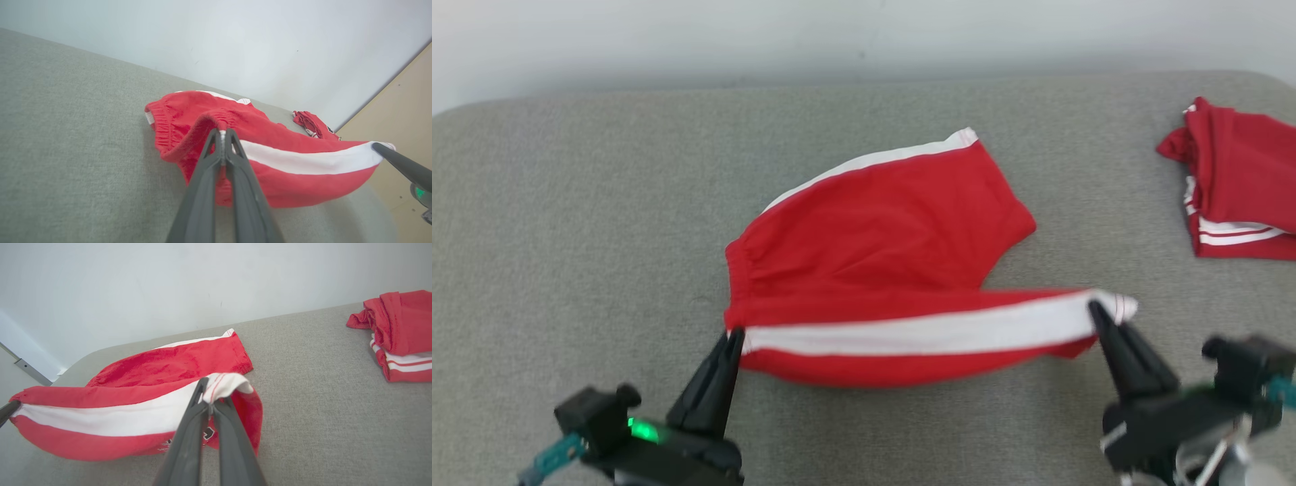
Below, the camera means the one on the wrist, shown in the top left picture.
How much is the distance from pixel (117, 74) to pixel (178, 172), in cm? 20.7
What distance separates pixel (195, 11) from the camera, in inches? 18.5
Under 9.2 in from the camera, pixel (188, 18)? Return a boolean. False
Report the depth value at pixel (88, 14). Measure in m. 0.392
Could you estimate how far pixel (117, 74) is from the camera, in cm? 27.2
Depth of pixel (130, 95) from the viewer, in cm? 24.5
